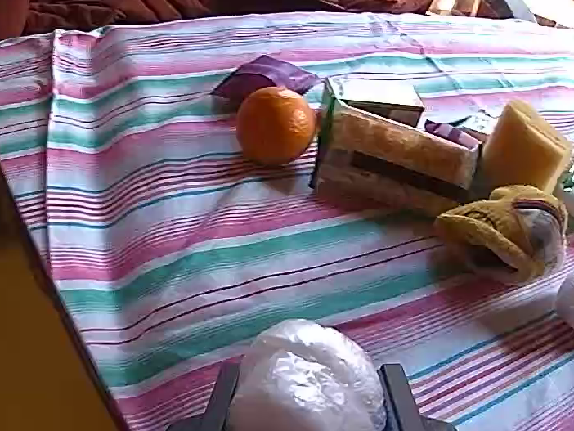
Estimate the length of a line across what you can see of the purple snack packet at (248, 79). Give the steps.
Actual span ≈ 6.7 cm
Edges: (217, 85), (306, 70)
Span in the image = √((306 − 217)² + (85 − 70)²) = 90 px
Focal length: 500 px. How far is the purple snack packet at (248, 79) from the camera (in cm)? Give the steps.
Depth = focal length × actual span / span in the image = 500 × 6.7 / 90 = 37.2 cm
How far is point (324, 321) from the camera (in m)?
0.249
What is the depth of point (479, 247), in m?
0.276
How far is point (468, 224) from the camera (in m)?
0.271
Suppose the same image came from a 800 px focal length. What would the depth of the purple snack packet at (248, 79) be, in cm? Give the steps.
Depth = focal length × actual span / span in the image = 800 × 6.7 / 90 = 59.6 cm
